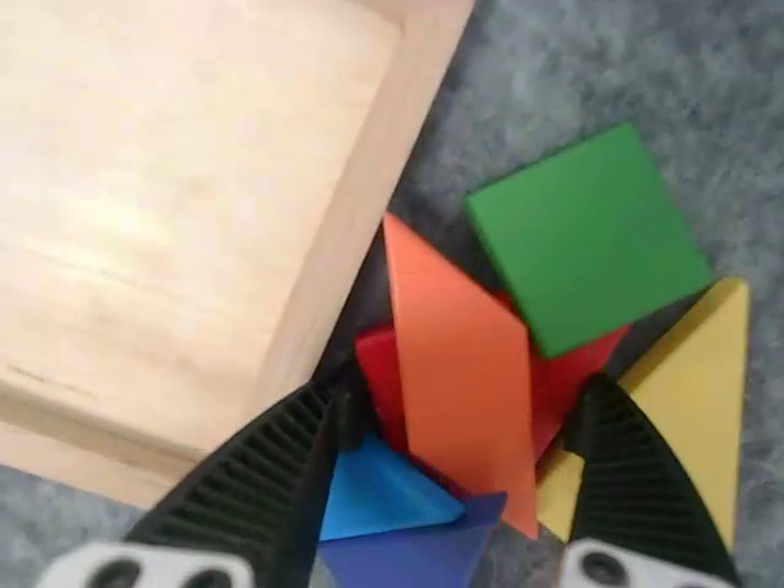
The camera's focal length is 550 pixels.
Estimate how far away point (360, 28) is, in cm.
10.7
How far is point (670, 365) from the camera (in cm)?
11.6
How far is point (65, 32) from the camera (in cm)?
10.3
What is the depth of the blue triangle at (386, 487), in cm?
10.9
